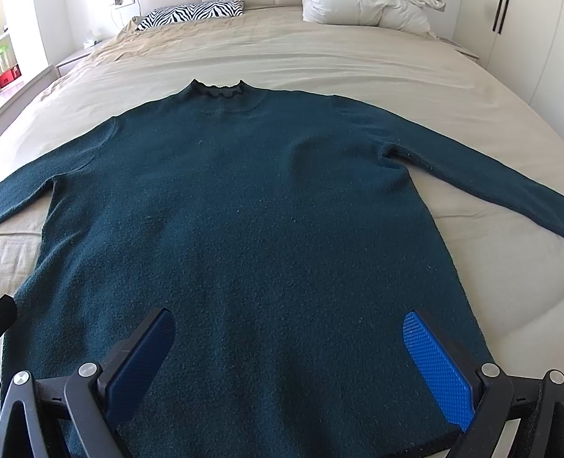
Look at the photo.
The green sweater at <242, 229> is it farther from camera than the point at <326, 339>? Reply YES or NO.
YES
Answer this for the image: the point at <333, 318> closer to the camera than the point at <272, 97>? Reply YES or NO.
YES
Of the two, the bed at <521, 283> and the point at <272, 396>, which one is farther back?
the bed at <521, 283>
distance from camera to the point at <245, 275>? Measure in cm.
about 24 cm
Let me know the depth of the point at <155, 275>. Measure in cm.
about 23 cm
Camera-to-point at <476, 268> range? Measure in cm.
about 24 cm
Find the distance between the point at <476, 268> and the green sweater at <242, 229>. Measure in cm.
about 25 cm
